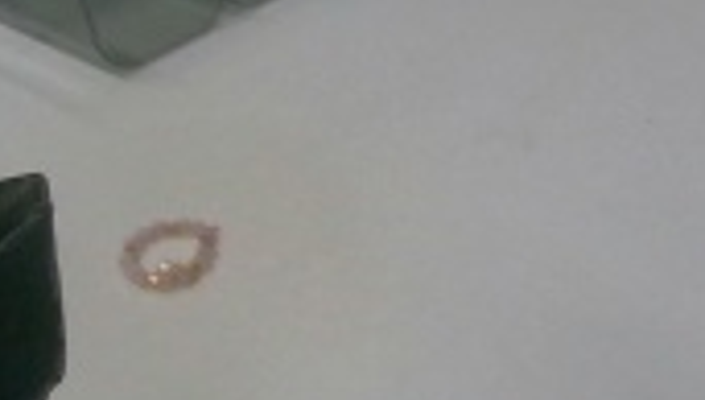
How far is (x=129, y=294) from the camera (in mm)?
242

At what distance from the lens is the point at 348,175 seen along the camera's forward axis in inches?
10.81

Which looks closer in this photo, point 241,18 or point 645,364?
point 645,364

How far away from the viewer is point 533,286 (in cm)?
22.6

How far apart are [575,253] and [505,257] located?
1.8 centimetres

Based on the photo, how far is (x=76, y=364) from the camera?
224 mm

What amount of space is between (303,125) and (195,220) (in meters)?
0.054

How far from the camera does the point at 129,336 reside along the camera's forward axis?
0.754ft

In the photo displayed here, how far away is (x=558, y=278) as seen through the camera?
0.228 metres

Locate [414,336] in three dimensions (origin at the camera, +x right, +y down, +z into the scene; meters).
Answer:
(0.015, 0.033, 0.218)

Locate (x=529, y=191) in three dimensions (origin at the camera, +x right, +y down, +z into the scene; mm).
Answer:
(51, -3, 257)

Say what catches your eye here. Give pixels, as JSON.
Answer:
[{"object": "ring", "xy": [171, 257]}]

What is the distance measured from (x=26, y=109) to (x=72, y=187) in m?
0.060

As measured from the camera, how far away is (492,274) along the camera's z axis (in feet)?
0.760

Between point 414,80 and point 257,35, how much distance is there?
0.247ft

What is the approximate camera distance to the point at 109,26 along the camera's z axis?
32.7 centimetres

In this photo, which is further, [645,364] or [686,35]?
[686,35]

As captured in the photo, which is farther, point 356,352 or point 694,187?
point 694,187
